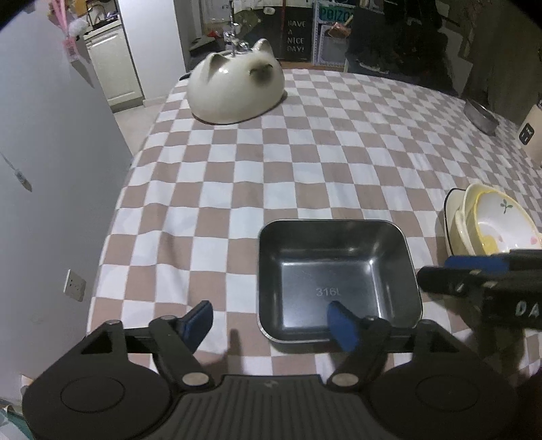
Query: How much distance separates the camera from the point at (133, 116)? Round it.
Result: About 174 cm
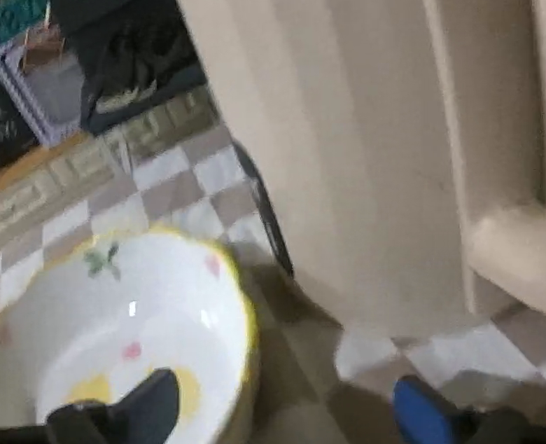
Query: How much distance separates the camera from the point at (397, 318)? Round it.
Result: About 18 cm
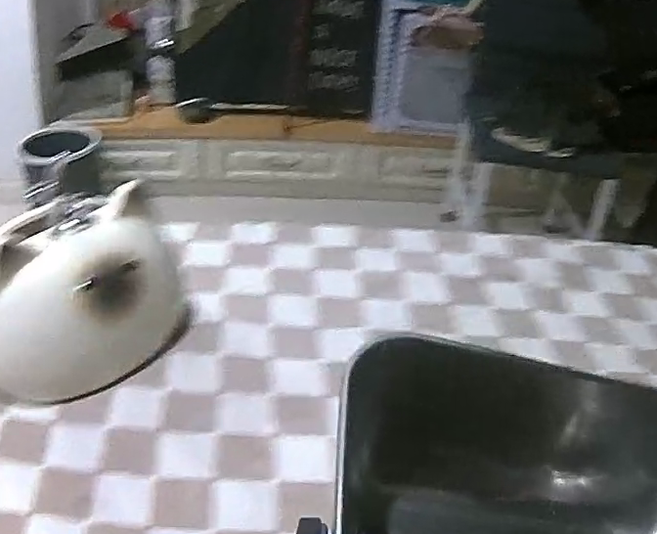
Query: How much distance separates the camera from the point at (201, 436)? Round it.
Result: About 48 cm
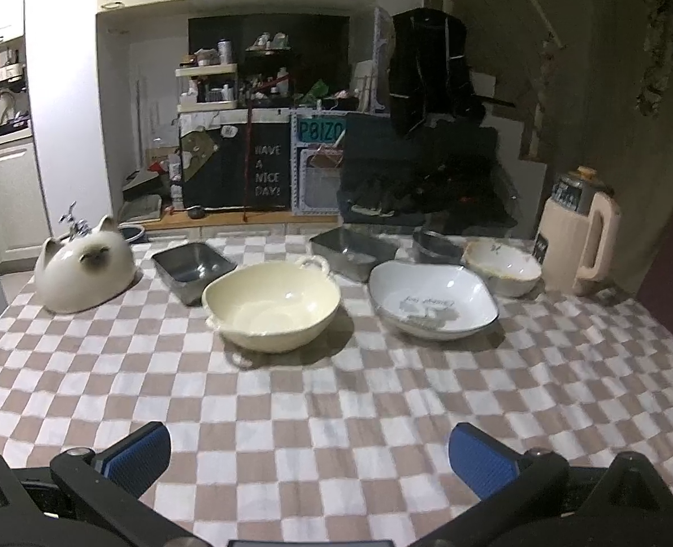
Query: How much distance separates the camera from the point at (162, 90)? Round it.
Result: About 231 cm
